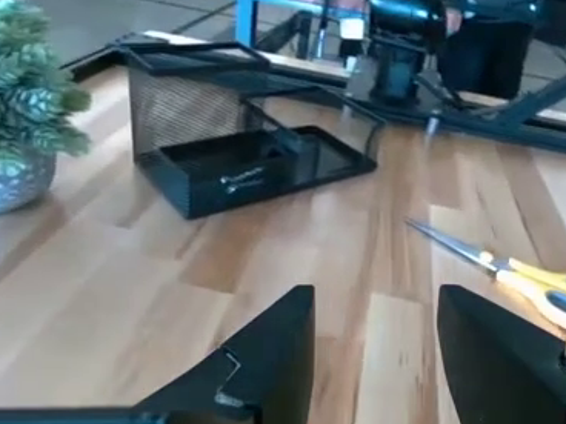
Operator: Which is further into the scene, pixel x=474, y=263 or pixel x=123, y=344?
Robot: pixel x=474, y=263
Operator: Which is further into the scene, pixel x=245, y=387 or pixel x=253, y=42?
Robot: pixel x=253, y=42
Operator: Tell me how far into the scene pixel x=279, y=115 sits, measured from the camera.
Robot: 23.2 in
